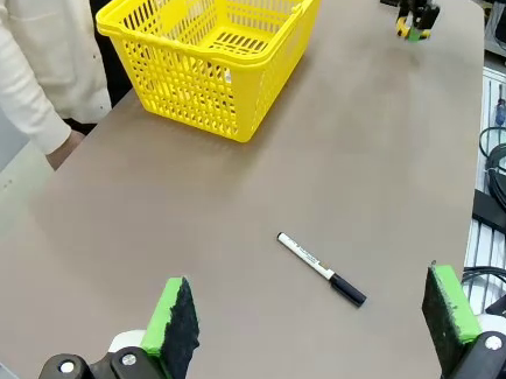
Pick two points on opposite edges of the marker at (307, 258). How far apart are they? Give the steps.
True size ~ 13.7 cm
Opposite edges: (277, 235), (363, 302)
Size in the image = sqrt((363 - 277)**2 + (302 - 235)**2) = 109 px
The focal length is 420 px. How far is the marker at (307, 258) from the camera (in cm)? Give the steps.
Distance = focal length * true size / size in the image = 420 * 13.7 / 109 = 52.8 cm
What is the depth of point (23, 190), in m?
1.58
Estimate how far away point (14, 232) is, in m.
0.50
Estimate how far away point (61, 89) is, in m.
0.66
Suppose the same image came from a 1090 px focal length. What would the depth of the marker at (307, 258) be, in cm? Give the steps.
Distance = focal length * true size / size in the image = 1090 * 13.7 / 109 = 137.0 cm
